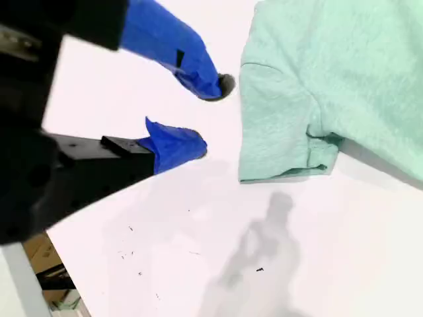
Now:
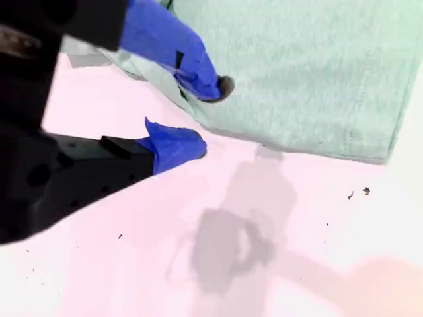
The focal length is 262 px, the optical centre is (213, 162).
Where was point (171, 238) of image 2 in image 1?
[355, 305]
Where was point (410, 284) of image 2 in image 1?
out of view
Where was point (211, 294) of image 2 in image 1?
out of view
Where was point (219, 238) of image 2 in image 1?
out of view
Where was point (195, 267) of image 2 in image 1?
out of view
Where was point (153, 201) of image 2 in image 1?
[330, 241]
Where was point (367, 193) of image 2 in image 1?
out of view
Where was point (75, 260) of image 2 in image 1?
[183, 264]
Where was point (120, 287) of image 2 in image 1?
out of view
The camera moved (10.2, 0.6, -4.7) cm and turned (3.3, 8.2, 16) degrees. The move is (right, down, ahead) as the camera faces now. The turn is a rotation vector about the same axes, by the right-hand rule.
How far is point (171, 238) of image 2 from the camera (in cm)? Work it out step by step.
In image 1: (355, 305)
Lens distortion: small
Without the rotation = (355, 305) rotated by (-3.3, -8.2, -16) degrees = (347, 275)
Shift in x = 347 - 171 = 176 px
Pixels from centre = 347 - 213 = 134 px
Depth = (focal length · move right - pixels from centre · move ahead) / shift = (262 · 10.2 - 134 · (-4.7)) / 176 = (2672.4 - (-629.8)) / 176 = 3302.2 / 176 = 18.8 cm
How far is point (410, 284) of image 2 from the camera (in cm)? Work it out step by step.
In image 1: out of view, so can't triangulate
Depth ≈ 11.0 cm
